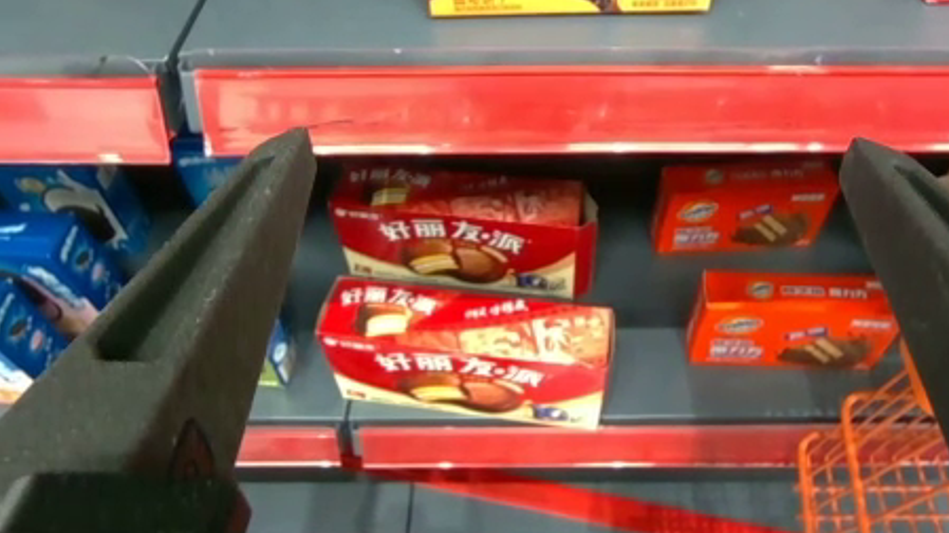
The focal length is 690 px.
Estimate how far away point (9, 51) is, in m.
0.301
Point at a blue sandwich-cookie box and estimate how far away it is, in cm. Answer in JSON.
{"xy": [87, 193], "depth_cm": 59.2}
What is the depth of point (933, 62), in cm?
30.6
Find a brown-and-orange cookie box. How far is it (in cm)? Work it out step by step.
Location: (501, 356)
Opposite edges: (318, 333), (608, 370)
Apparent size = sqrt((608 - 318)^2 + (370 - 333)^2) = 292 px
True size: about 21.9 cm
Depth = focal length * true size / apparent size = 690 * 21.9 / 292 = 51.7 cm
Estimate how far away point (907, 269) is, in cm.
10.1
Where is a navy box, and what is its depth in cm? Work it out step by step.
Location: (32, 248)
Opposite edges: (21, 286), (67, 213)
Apparent size = sqrt((67 - 21)^2 + (286 - 213)^2) = 86 px
True size: about 6.7 cm
Depth = focal length * true size / apparent size = 690 * 6.7 / 86 = 53.8 cm
